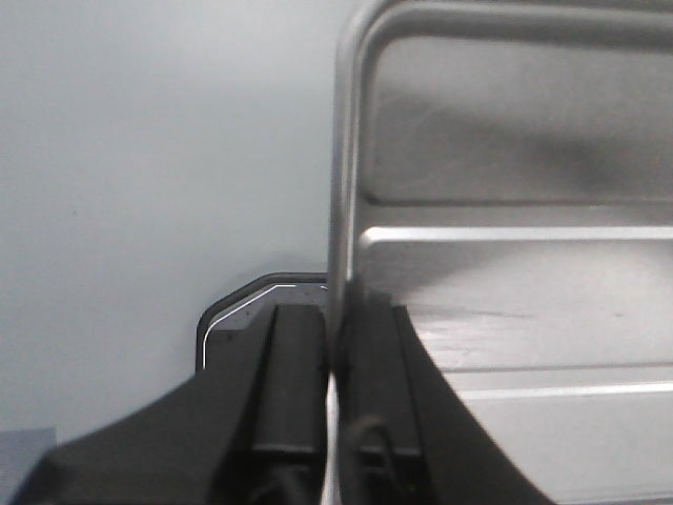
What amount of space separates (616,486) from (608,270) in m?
0.101

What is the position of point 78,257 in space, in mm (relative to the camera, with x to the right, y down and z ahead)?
(-455, 51, 973)

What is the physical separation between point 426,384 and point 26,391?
3.550 feet

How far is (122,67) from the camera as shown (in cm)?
92.9

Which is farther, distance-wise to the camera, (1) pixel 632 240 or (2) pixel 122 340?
(2) pixel 122 340

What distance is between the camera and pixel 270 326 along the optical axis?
114 millimetres

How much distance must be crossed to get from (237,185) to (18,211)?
397 mm

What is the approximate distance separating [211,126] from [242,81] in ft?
0.325

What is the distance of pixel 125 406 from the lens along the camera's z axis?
3.205 ft

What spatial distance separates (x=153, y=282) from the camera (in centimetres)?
93.1

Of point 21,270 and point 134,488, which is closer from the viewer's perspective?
point 134,488

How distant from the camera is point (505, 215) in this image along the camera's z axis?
0.146 m

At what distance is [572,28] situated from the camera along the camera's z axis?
136 millimetres

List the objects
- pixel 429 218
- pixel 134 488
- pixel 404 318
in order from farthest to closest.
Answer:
pixel 429 218 → pixel 404 318 → pixel 134 488

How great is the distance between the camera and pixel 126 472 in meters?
0.063

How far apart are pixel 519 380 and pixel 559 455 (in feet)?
0.137

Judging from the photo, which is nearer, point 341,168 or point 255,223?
point 341,168

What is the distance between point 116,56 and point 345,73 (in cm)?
92.0

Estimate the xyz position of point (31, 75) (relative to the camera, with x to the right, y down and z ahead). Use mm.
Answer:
(-514, -269, 923)

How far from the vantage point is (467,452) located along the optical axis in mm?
75

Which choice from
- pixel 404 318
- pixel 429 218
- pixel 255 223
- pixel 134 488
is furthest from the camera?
pixel 255 223

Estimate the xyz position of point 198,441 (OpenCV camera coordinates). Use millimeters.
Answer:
(-17, 29, 72)

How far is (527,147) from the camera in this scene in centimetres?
14.2
